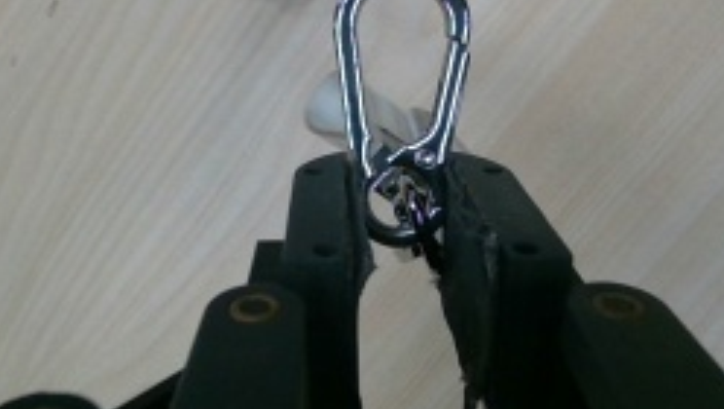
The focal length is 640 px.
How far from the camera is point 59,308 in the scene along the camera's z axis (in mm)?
308

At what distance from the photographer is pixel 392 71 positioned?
0.273m

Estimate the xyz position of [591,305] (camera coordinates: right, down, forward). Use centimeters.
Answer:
(2.6, 1.1, 7.4)

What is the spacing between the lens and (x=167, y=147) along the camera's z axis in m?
0.293

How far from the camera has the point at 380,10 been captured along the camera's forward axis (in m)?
0.272

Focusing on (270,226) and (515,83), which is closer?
(515,83)

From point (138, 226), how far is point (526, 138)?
18.1 cm

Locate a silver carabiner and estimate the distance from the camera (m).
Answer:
[401, 54], 0.272 m

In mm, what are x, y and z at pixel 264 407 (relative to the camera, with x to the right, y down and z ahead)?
(-9, 18, 58)

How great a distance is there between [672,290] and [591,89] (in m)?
0.089

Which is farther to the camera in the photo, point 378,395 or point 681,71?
point 378,395

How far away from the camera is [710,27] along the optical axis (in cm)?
25.2

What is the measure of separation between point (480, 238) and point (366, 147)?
0.032m

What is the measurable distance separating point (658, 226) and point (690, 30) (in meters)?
0.080

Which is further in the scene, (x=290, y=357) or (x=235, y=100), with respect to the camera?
(x=235, y=100)

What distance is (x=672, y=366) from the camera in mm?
63

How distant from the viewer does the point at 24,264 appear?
310 mm

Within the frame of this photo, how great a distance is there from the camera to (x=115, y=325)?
0.304 m
